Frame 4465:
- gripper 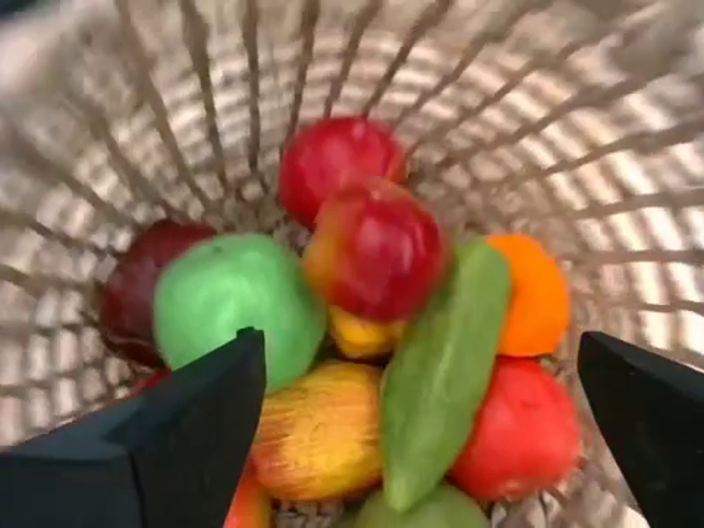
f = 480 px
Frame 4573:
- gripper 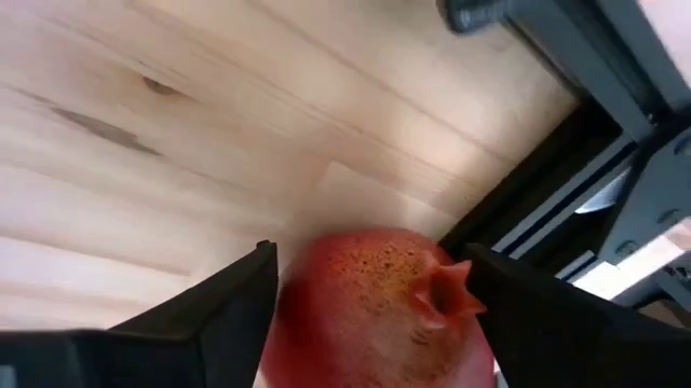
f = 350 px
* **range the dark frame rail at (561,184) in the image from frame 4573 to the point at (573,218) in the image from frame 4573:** 5 cm.
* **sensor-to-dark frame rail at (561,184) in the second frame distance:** 13 cm.
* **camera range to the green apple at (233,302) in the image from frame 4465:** 21 cm.
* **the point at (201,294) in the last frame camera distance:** 7 cm.
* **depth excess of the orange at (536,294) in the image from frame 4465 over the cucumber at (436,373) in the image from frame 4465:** 4 cm.
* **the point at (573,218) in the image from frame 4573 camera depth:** 17 cm.
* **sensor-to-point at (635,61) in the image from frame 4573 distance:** 10 cm.
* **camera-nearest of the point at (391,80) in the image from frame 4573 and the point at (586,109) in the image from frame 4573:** The point at (391,80) in the image from frame 4573.
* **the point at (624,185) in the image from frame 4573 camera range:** 14 cm.
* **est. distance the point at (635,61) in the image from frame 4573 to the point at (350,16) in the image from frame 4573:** 9 cm.
